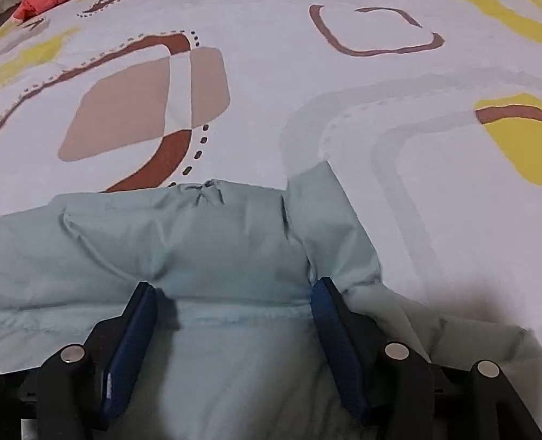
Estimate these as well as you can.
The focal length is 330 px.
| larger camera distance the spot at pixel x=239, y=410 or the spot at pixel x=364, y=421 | the spot at pixel x=239, y=410 |
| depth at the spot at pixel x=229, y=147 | 17.4 centimeters |
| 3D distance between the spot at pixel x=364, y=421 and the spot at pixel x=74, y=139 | 23.8 centimeters |
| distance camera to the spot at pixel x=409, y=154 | 15.6 centimeters |
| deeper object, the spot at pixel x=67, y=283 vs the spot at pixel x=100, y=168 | the spot at pixel x=100, y=168 |
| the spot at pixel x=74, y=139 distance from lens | 20.3 centimeters |
